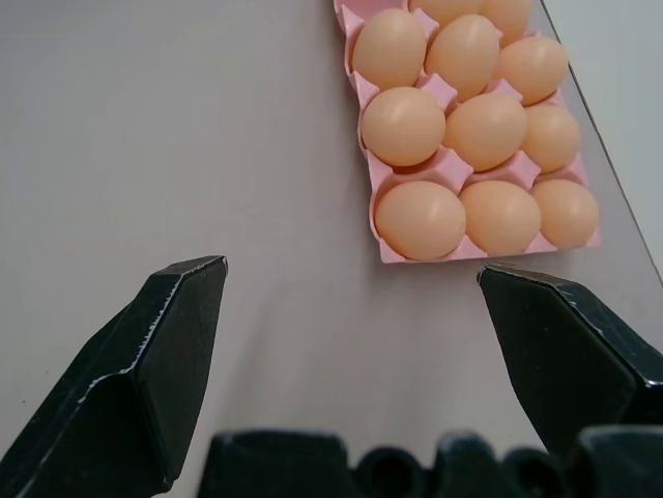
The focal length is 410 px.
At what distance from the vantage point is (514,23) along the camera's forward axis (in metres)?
0.255

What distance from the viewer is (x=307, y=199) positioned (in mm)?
222

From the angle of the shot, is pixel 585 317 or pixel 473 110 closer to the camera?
pixel 585 317

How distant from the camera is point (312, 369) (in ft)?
0.624

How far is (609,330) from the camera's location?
2.51 inches

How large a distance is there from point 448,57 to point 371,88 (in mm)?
52

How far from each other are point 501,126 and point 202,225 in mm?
162

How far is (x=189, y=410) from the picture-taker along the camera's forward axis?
0.075m

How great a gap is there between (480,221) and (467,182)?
0.027 meters

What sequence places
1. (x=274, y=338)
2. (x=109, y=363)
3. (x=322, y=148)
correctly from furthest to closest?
(x=322, y=148) > (x=274, y=338) > (x=109, y=363)

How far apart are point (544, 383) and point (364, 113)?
16.4 centimetres

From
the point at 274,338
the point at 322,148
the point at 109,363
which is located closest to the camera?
the point at 109,363

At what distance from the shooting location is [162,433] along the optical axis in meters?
0.062

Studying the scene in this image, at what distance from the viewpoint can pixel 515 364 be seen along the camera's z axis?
0.285 feet

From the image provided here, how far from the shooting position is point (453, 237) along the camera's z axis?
194mm

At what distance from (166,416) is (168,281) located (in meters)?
0.022

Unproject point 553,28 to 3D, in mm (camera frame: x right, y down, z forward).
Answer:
(187, -180, 334)

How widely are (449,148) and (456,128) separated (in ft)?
0.047

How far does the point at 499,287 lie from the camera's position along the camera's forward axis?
0.303 feet

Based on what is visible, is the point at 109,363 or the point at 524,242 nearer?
the point at 109,363

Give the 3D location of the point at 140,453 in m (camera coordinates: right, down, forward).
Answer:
(-0.029, 0.032, 0.062)

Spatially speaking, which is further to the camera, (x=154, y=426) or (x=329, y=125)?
(x=329, y=125)

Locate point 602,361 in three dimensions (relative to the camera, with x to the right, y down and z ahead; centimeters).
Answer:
(4.2, 1.7, 6.2)
